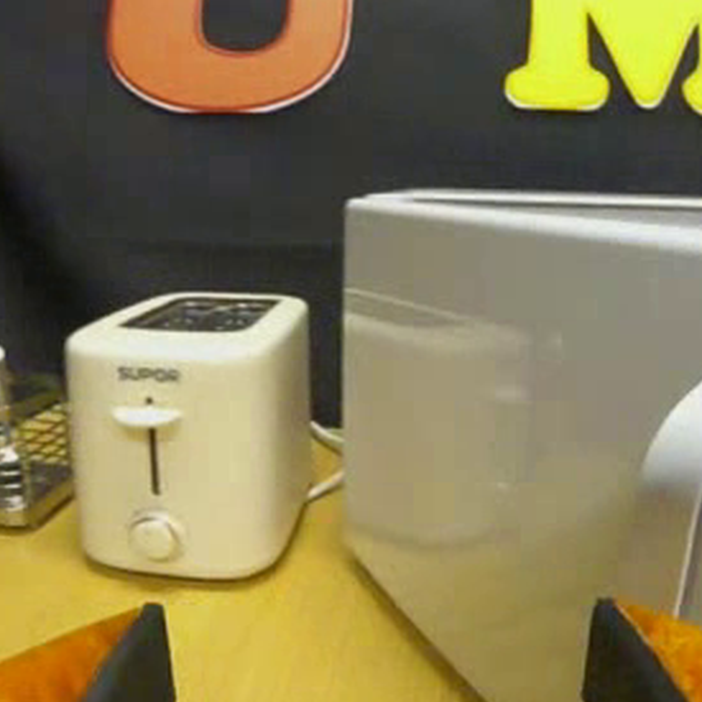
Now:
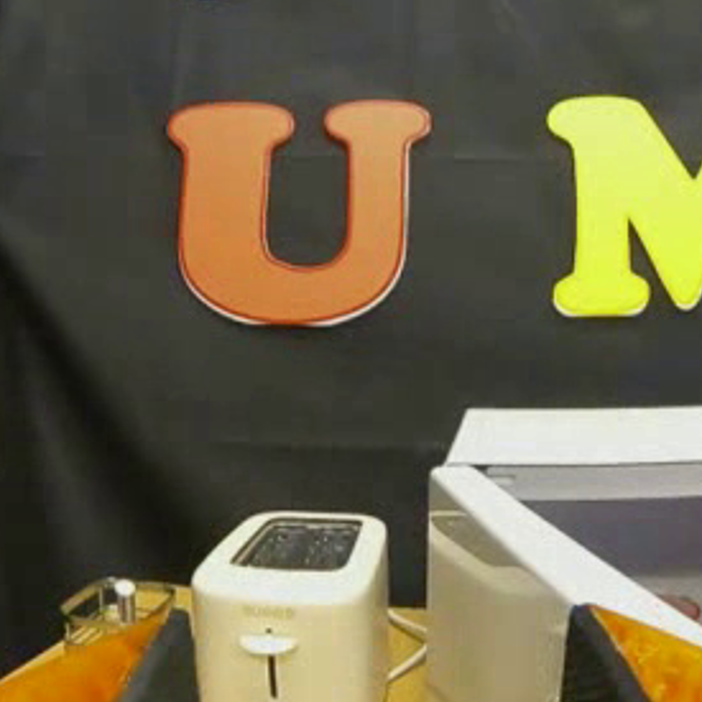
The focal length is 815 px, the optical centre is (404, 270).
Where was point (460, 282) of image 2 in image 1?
[406, 71]
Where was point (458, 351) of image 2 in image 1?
[401, 143]
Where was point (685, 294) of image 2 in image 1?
[647, 92]
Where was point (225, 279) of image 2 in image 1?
[155, 66]
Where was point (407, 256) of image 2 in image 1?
[349, 42]
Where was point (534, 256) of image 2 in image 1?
[486, 47]
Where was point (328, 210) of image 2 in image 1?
out of view
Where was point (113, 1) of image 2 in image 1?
out of view
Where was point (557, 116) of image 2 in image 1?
out of view
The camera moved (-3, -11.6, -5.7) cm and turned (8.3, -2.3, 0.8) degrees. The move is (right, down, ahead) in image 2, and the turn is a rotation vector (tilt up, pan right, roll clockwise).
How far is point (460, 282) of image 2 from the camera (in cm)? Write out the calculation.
In image 1: (406, 71)
Lens distortion: too large to triangulate
Depth ≈ 88.0 cm
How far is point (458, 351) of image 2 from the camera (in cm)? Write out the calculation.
In image 1: (401, 143)
Lens distortion: too large to triangulate
Depth ≈ 86.7 cm
